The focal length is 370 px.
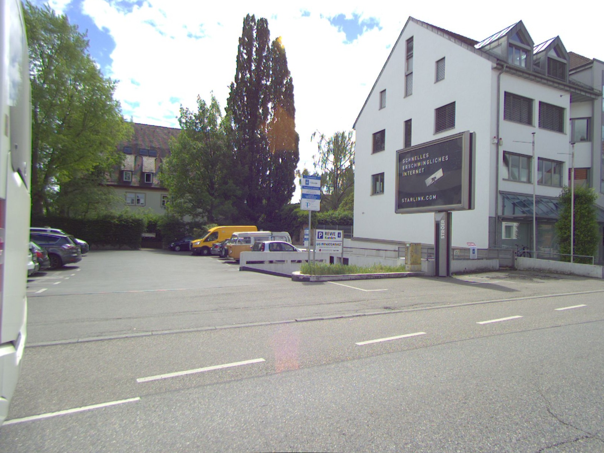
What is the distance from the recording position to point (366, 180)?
30278 mm

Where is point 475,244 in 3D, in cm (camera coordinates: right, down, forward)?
(968, 95, 2085)

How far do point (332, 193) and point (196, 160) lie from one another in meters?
24.9

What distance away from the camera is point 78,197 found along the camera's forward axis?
184 centimetres

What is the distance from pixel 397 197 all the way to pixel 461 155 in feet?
12.1

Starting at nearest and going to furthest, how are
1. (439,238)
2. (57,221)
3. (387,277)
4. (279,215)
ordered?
(57,221) → (387,277) → (439,238) → (279,215)

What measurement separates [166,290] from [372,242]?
2149 centimetres

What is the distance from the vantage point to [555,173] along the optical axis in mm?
23594

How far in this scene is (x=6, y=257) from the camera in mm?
1670

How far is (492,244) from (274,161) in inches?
1151

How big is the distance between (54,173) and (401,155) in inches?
646

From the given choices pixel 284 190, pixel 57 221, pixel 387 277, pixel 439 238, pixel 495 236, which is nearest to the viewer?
pixel 57 221

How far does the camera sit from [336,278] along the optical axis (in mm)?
12477

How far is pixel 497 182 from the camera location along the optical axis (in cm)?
2073

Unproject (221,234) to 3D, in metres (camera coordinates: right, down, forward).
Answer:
(-6.92, 0.65, 31.90)

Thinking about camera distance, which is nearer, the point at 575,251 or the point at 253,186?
the point at 575,251

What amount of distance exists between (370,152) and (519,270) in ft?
52.3

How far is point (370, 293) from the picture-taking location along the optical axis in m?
9.67

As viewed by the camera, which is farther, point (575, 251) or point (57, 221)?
point (575, 251)

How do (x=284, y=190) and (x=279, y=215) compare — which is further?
(x=284, y=190)

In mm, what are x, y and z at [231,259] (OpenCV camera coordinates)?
(-4380, 2007, 23097)

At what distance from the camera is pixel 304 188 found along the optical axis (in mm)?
13425

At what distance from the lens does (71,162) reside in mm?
1846
